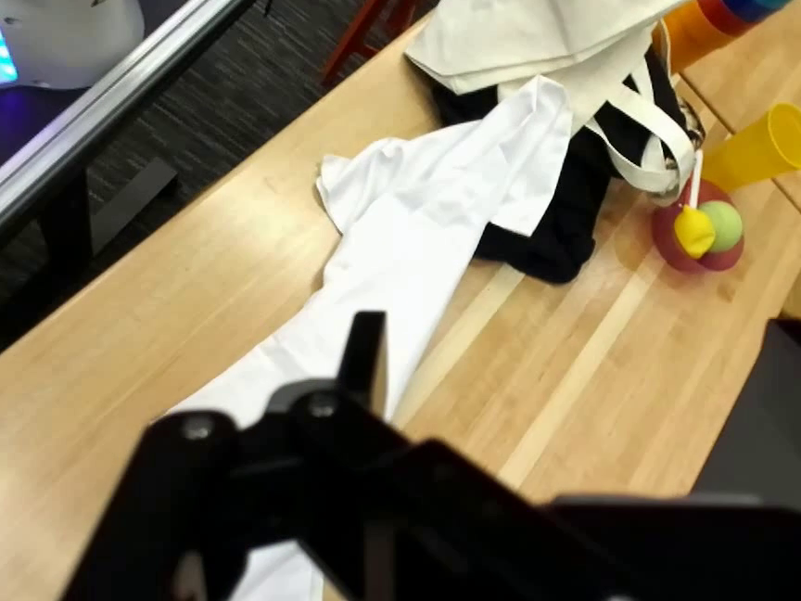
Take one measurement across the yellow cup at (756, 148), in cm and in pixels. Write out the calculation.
True size ≈ 6.7 cm
Endpoints: (750, 125), (766, 178)
Apparent size = √((766 − 750)² + (178 − 125)²) = 55 px
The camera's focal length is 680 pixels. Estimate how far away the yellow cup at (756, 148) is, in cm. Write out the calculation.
Depth = focal length × true size ÷ apparent size = 680 × 6.7 ÷ 55 = 82.8 cm
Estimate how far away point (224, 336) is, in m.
0.61
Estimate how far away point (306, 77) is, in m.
1.84
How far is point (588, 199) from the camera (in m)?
0.76
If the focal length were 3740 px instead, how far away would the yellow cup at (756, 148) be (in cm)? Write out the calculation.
Depth = focal length × true size ÷ apparent size = 3740 × 6.7 ÷ 55 = 455.6 cm
